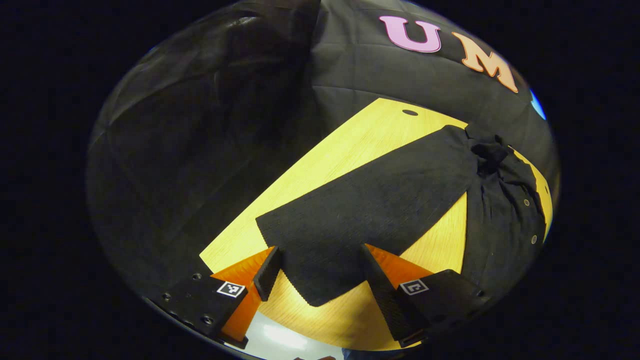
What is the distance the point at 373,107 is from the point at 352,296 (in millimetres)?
484

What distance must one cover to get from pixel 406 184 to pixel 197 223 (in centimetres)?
48.4

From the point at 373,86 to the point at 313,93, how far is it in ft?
1.058

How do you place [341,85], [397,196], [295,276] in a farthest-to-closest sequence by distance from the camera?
[341,85], [397,196], [295,276]

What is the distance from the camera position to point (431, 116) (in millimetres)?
375

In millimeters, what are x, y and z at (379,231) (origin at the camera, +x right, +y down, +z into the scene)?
(58, 55, 140)

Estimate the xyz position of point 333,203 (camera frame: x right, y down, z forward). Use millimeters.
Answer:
(15, 26, 169)

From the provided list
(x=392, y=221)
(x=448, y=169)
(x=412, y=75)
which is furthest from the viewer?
(x=412, y=75)

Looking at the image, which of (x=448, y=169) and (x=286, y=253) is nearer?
(x=286, y=253)

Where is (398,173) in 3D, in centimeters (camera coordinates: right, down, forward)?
(10.6, -1.2, 19.3)

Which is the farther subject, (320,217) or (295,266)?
(320,217)

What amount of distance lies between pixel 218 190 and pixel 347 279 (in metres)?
0.424

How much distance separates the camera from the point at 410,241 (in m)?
0.127

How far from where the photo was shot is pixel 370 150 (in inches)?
9.45

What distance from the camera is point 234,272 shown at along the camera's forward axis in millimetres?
80

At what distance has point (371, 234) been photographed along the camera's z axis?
13.8 centimetres

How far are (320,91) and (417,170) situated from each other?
76.5cm

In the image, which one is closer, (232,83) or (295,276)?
(295,276)

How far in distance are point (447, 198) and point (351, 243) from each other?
144 mm

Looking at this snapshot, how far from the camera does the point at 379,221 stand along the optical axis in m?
0.147

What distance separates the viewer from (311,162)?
0.226m

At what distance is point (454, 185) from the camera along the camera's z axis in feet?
0.553

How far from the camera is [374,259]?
0.333ft
